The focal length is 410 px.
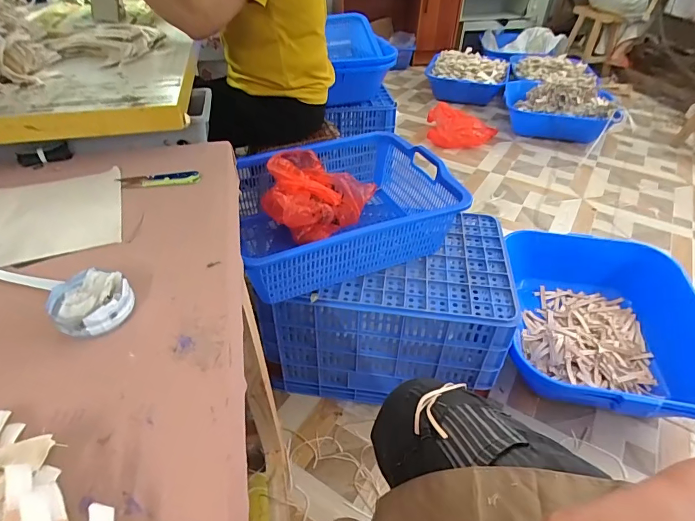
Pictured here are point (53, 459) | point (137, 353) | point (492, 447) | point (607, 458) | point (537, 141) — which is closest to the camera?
point (53, 459)

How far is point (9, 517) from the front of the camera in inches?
9.23

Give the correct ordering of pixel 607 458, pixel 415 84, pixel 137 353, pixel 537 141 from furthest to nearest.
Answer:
pixel 415 84 > pixel 537 141 > pixel 607 458 > pixel 137 353

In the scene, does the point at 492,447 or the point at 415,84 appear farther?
the point at 415,84

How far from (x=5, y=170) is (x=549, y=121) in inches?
89.92

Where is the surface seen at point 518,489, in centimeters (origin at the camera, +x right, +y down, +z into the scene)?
(17.3, 23.2, 41.8)

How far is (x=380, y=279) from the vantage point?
935 millimetres

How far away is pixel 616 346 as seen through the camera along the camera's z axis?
1.18 metres

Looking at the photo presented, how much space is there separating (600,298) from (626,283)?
86 mm

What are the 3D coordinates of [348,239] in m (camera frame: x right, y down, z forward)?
(0.003, -0.041, 0.790)

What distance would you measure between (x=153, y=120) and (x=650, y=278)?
1.43m

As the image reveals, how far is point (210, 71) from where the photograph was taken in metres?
2.43

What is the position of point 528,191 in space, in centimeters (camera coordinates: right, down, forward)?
(81.7, -31.3, 186.1)

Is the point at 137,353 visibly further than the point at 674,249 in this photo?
No

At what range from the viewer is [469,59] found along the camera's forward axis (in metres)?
2.54

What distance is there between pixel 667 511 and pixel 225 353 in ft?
1.11

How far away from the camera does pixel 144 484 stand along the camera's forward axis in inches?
11.69

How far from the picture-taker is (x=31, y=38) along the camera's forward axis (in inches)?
27.31

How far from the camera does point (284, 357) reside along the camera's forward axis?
1037 millimetres

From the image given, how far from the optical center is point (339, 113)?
176.0 centimetres

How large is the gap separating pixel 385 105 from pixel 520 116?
985 millimetres

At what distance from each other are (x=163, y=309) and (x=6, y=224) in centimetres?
27.5

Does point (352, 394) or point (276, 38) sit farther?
point (352, 394)
